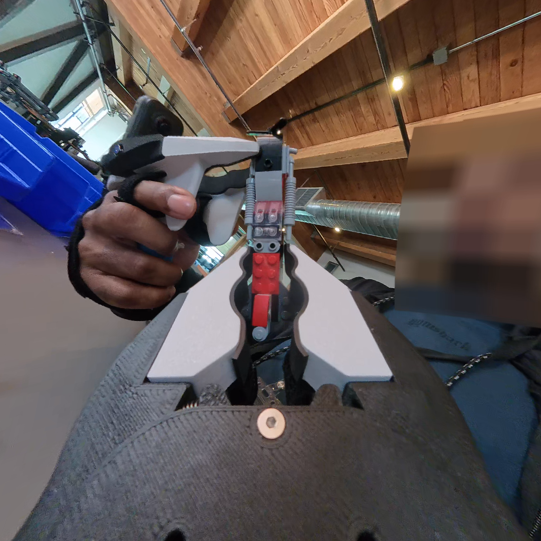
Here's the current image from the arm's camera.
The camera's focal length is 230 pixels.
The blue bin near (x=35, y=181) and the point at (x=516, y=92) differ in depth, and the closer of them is the blue bin near (x=35, y=181).
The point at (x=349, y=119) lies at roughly 300 cm from the camera.
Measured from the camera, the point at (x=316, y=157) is 356 cm away.
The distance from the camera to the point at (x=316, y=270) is 11 cm.
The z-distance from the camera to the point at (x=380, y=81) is 238 cm.
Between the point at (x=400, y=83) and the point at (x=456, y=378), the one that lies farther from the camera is the point at (x=400, y=83).
